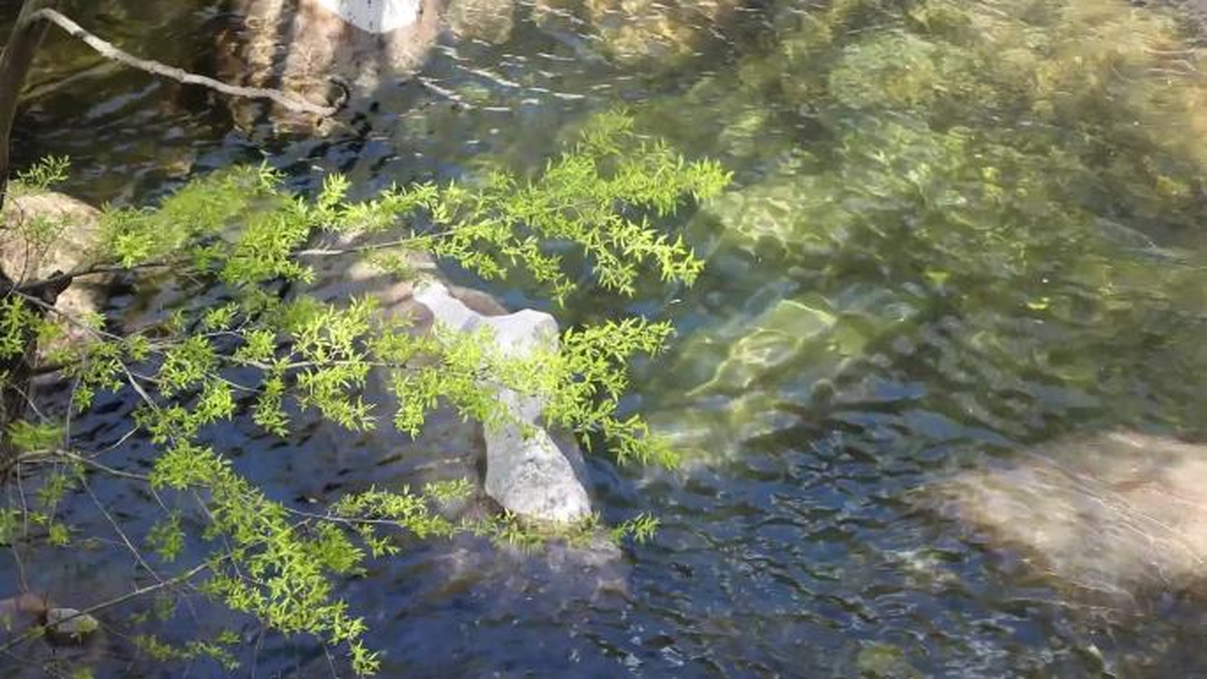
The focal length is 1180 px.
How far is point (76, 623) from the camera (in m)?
5.535
